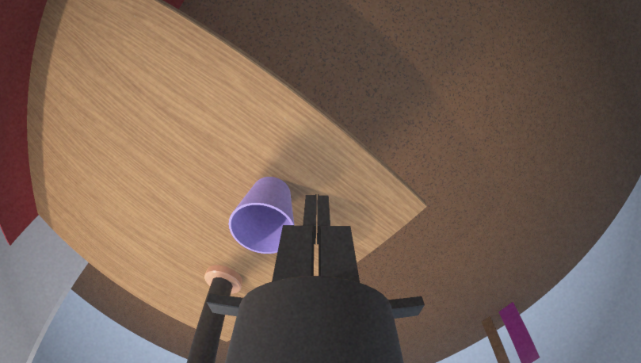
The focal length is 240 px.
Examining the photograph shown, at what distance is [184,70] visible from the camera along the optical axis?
0.27 meters

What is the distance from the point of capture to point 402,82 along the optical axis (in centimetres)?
86.5

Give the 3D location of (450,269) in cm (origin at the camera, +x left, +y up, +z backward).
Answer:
(-98.1, -66.3, -150.2)

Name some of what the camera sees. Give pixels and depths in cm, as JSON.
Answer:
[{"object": "cup", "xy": [262, 219], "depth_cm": 36.3}]

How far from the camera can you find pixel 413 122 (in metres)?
0.95

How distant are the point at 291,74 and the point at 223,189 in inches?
25.34

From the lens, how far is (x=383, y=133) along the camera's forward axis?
0.98 metres

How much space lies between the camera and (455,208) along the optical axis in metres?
1.20

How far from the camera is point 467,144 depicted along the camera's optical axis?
3.296 feet

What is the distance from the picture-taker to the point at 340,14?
730 millimetres

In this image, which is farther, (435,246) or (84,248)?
(435,246)

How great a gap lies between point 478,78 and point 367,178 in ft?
3.06

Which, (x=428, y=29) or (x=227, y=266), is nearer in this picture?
(x=227, y=266)

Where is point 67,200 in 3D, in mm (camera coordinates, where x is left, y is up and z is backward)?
(696, -51, -376)

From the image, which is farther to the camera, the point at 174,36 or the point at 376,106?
the point at 376,106

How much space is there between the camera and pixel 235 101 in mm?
298

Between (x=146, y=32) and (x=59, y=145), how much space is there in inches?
15.12

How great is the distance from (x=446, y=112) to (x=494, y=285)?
6.445 ft
